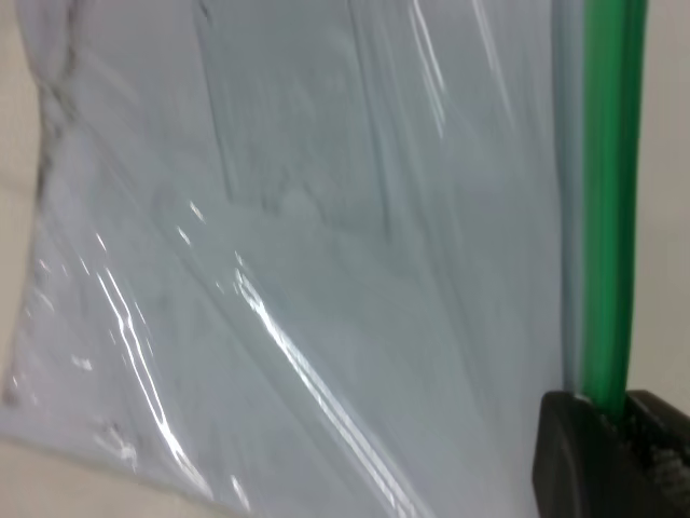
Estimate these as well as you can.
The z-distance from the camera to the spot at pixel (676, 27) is 27.7 cm.
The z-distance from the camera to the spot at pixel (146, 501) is 23.0 cm.
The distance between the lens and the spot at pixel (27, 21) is 36.6 cm.
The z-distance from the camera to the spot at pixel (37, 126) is 32.8 cm.
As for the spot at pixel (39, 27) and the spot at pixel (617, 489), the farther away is the spot at pixel (39, 27).
